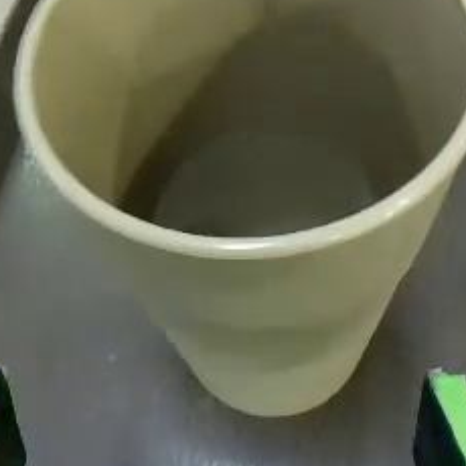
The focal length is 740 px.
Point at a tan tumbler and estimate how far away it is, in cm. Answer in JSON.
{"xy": [254, 82], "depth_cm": 20.4}
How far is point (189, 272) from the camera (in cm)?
11.9
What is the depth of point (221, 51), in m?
0.191
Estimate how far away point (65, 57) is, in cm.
14.9
